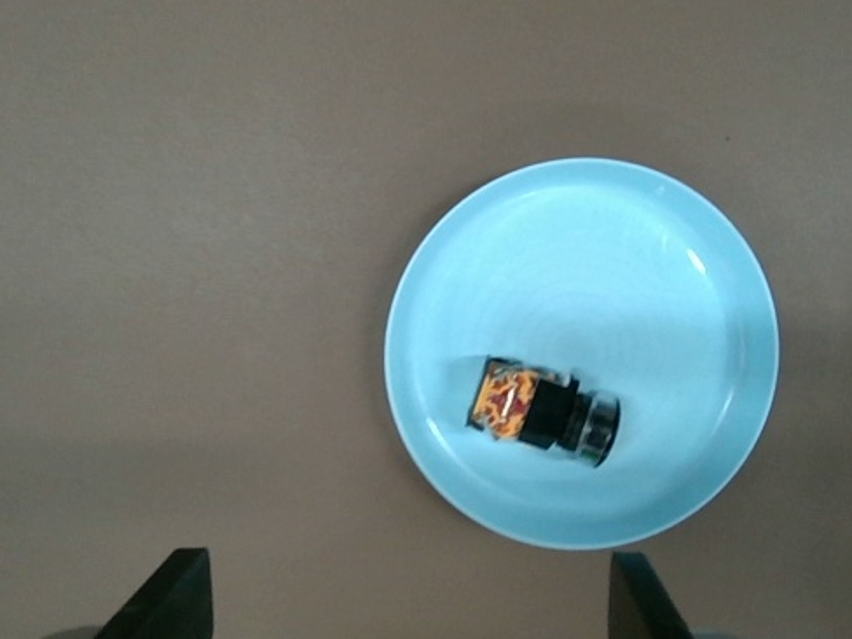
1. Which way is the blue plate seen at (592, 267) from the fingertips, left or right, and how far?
Should be 3.1 inches right.
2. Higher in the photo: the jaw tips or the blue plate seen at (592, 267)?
The blue plate seen at (592, 267) is higher in the photo.
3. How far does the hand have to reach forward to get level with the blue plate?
Estimated 6.8 inches.
